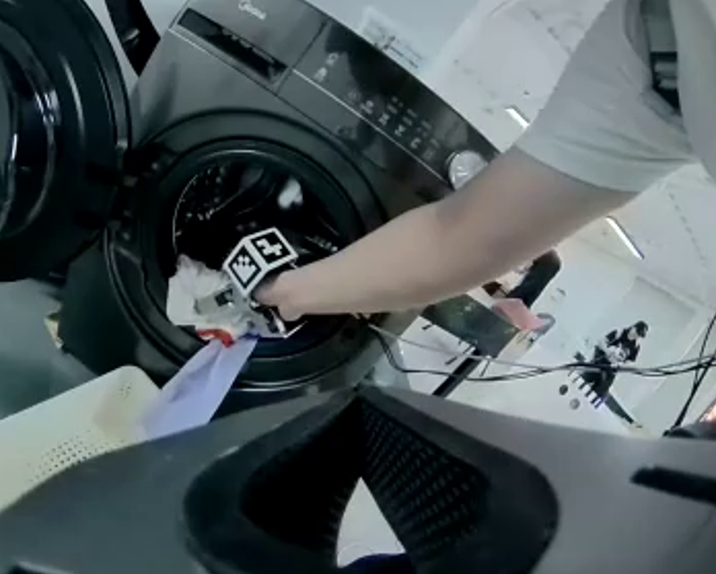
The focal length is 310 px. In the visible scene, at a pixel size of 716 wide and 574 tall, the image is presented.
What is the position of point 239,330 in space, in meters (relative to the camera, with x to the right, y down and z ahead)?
(-0.206, 0.080, 0.528)

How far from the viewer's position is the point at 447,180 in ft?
1.420

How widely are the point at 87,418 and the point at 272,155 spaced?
600 millimetres

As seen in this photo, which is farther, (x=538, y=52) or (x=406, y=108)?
(x=538, y=52)

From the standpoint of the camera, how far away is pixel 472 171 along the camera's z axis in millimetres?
423

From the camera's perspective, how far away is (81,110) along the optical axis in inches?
10.64

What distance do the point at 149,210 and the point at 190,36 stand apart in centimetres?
28.2

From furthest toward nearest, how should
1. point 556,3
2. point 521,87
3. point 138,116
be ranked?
1. point 521,87
2. point 556,3
3. point 138,116

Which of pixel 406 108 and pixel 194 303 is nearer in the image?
pixel 406 108

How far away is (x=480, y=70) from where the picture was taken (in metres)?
3.054

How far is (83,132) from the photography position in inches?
11.38

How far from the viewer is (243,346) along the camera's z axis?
55.1 centimetres

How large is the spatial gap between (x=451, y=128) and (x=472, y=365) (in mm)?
990

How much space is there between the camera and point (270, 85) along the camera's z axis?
356 mm

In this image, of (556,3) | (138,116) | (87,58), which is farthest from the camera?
(556,3)

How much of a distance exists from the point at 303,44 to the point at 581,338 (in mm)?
5719

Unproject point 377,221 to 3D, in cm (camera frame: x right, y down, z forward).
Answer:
(3.0, -10.0, 46.3)

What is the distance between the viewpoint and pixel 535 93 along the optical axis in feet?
8.792

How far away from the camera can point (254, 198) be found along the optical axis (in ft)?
2.815

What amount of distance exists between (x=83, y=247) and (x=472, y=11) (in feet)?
7.220

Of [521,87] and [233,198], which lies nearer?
[233,198]

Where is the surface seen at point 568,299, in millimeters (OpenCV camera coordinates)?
(3691, 329, 4922)

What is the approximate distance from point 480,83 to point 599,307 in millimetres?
4133
